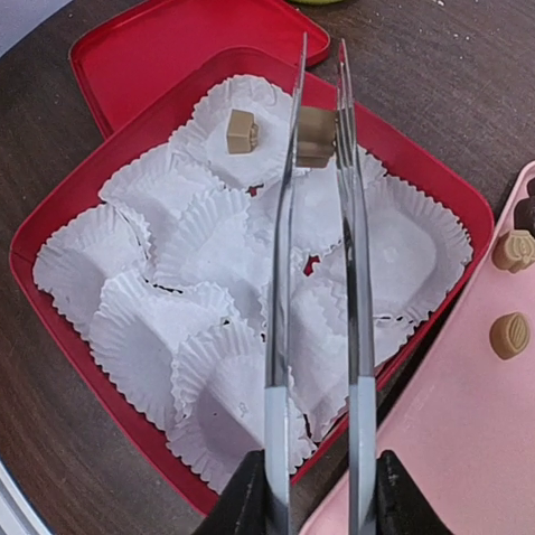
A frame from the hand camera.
Suppose a hand presses on the camera-view left side of the red lid near <165, 43> and shoves it sideways; will the red lid near <165, 43> go toward the gripper or away from the gripper? -> toward the gripper
Is the right half of the image free of the part of the red box near <47, 238>? -> yes
